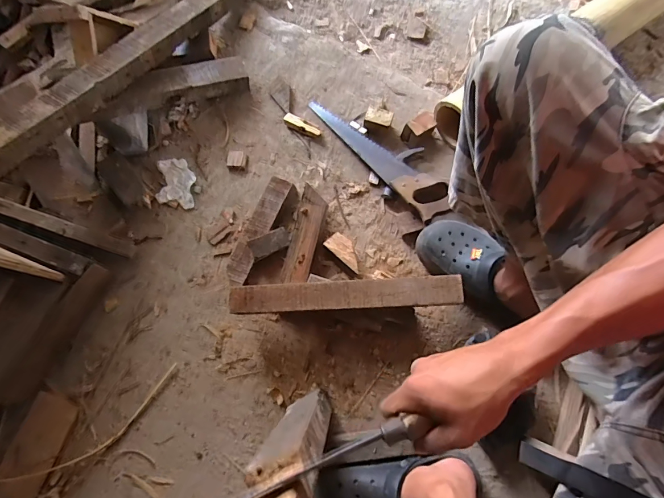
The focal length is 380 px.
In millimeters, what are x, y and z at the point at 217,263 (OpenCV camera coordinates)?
(-240, 30, 818)

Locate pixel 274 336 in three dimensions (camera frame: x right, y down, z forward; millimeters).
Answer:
(-114, 176, 771)

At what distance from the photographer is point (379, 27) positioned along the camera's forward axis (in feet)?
3.25

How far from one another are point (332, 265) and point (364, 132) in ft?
0.98

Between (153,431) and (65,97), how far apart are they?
65.2 cm

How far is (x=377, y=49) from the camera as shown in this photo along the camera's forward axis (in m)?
0.95

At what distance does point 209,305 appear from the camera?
0.80 meters

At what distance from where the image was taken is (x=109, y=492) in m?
0.73

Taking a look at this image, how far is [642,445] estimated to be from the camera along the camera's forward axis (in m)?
0.35

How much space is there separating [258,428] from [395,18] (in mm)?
1026

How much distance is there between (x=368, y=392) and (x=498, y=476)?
25.4cm

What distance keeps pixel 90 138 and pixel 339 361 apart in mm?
775

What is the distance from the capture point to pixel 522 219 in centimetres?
43.2

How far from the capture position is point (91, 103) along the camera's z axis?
0.77 metres

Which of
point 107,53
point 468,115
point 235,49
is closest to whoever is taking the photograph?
point 468,115

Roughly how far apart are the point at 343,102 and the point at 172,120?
0.41m

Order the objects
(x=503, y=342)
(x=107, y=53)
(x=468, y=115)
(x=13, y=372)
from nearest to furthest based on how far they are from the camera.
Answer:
(x=503, y=342) < (x=468, y=115) < (x=13, y=372) < (x=107, y=53)

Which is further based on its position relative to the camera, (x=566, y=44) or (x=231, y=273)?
(x=231, y=273)

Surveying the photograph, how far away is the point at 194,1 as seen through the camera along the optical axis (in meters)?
0.90

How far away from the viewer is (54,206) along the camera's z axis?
0.85 m

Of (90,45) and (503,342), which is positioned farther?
(90,45)

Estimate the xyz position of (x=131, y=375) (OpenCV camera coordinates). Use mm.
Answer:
(-396, 252, 773)

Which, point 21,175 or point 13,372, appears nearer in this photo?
point 13,372
